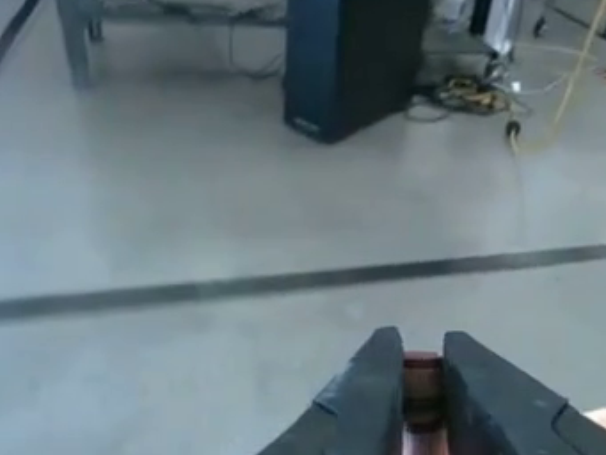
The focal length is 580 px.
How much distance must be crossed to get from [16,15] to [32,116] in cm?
126.6

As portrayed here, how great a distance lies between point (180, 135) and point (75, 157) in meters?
0.371

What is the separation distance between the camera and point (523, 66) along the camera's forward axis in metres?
3.108

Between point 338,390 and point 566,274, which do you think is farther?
point 566,274

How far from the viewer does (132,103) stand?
7.979 ft

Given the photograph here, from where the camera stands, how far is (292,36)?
6.982ft

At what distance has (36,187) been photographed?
1.908 meters

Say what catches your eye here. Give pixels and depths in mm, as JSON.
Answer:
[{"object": "thin reddish crayon", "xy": [420, 438], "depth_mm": 93}]

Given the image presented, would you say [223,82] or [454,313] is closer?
[454,313]

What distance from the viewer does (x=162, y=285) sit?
1.545m

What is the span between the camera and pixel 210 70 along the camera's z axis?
2788 millimetres

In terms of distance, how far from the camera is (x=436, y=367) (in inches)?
3.67

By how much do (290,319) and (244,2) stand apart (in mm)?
1822

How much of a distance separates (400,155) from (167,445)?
1.421m

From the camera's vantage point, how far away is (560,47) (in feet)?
11.342

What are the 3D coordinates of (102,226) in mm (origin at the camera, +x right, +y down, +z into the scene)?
(-576, 0, 1752)

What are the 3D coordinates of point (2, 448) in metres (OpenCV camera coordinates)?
(-0.570, 0.425, 1.148)

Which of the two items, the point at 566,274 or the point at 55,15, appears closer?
the point at 566,274
